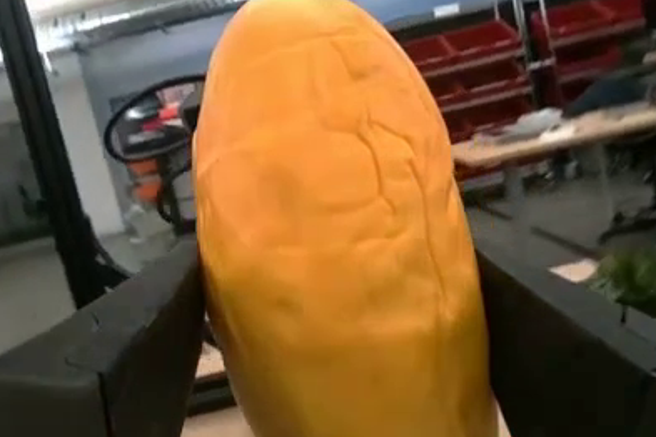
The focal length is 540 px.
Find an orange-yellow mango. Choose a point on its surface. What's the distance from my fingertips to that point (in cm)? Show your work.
Where the fingertips would meet: at (332, 259), depth ≈ 10.9 cm
Orange-yellow mango: at (336, 226), depth ≈ 8.6 cm
Forward = object depth - fingertip depth = 8.6 - 10.9 = -2.3 cm
Right of the fingertips ≈ -0.2 cm
Down from the fingertips ≈ -0.9 cm
Straight-line distance = sqrt(forward^2 + right^2 + down^2) = sqrt((-2.3)^2 + (-0.2)^2 + (-0.9)^2) = 2.5 cm
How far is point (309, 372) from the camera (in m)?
0.084
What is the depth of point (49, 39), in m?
4.901
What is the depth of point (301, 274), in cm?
8.5
